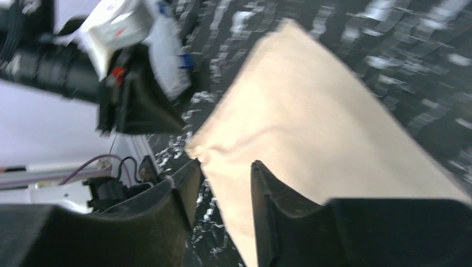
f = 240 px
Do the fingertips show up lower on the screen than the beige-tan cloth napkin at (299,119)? yes
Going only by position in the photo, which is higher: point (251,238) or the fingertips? the fingertips
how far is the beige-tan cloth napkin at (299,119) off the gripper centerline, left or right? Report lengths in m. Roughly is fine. right by 0.08 metres
